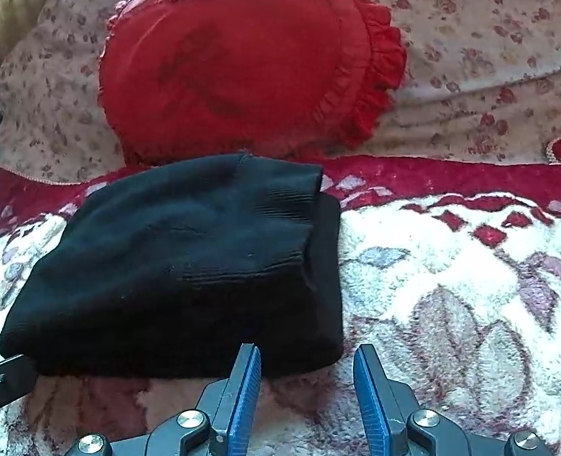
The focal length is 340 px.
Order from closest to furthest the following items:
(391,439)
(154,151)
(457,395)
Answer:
1. (391,439)
2. (457,395)
3. (154,151)

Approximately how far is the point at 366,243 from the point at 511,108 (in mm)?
371

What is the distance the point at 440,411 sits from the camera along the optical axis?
0.382 ft

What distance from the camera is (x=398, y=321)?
0.505 ft

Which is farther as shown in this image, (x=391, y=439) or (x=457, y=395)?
(x=457, y=395)

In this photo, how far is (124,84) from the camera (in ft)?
1.311

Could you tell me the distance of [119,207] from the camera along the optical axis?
20.2 centimetres

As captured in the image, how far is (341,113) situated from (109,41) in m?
0.354

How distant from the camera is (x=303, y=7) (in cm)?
33.5

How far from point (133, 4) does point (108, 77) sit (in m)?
0.117

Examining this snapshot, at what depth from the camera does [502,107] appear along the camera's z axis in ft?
1.252

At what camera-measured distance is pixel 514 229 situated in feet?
0.644

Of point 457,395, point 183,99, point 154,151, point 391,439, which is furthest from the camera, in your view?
point 154,151

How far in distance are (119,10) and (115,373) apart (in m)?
0.526

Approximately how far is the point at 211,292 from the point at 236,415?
0.061 metres

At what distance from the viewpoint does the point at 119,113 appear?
0.421m

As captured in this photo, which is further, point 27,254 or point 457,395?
point 27,254

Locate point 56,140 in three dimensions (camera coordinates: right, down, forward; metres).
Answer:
(-0.466, -0.197, 0.579)

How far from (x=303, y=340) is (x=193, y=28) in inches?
15.27

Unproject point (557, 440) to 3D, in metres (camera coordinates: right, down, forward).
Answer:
(0.118, 0.087, 0.085)

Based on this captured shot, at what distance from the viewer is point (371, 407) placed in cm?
8.1

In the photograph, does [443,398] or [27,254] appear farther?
[27,254]

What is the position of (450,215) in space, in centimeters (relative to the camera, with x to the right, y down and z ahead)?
(12.0, -1.1, 22.0)
